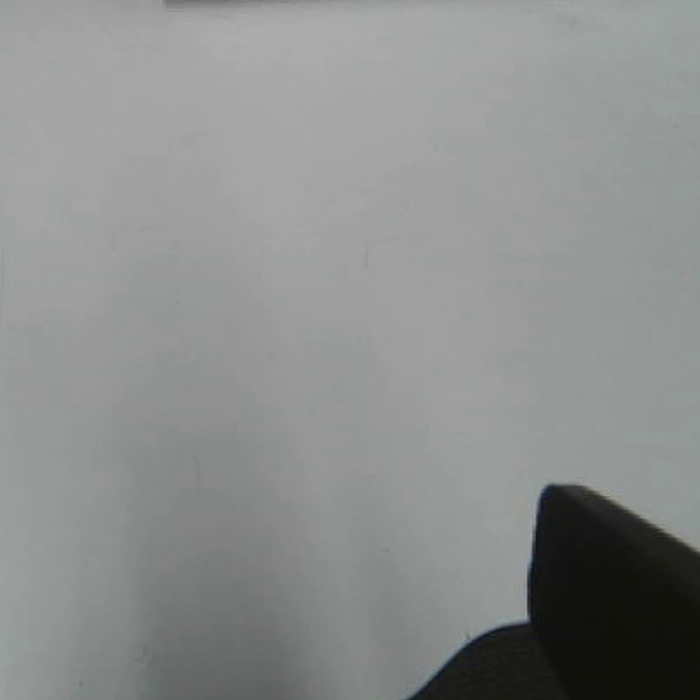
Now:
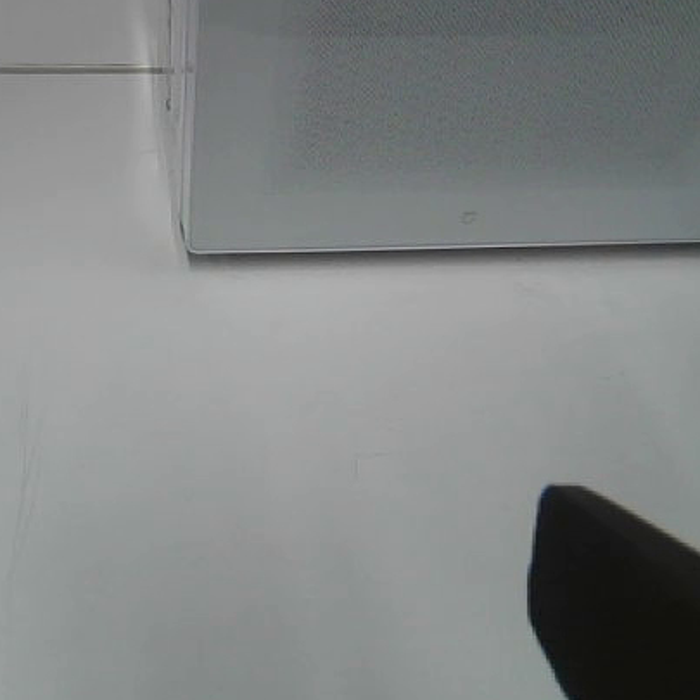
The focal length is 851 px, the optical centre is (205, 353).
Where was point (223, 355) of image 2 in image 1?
[210, 121]
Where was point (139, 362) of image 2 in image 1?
[109, 134]
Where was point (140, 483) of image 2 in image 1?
[122, 287]
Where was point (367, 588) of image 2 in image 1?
[379, 398]
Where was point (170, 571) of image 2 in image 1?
[161, 388]
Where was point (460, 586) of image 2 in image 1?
[481, 391]
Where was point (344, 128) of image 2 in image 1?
out of view
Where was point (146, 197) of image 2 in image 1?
out of view
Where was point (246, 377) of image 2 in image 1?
[238, 150]
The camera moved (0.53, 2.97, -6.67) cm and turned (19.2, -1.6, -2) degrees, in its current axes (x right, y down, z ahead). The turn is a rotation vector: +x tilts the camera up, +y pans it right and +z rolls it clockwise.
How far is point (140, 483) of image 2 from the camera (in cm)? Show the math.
Same point in image 1: (122, 287)
Lens distortion: small
Without the rotation = (122, 287) rotated by (-19.2, 1.6, 2) degrees = (141, 574)
Shift in y = 574 − 483 = 91 px
Pixels from centre = 574 − 353 = 221 px
Depth = (focal length × move down − pixels from centre × move ahead) / shift = (851 × 2.97 − 221 × (-6.67)) / 91 = (2527.47 − (-1474.07)) / 91 = 4001.54 / 91 = 44.0 cm
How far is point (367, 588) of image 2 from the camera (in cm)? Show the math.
Same point in image 1: (379, 398)
Lens distortion: small
Without the rotation = (379, 398) rotated by (-19.2, 1.6, 2) degrees = (412, 709)
Shift in y = 709 − 588 = 121 px
Pixels from centre = 709 − 353 = 356 px
Depth = (focal length × move down − pixels from centre × move ahead) / shift = (851 × 2.97 − 356 × (-6.67)) / 121 = (2527.47 − (-2374.52)) / 121 = 4901.99 / 121 = 40.5 cm
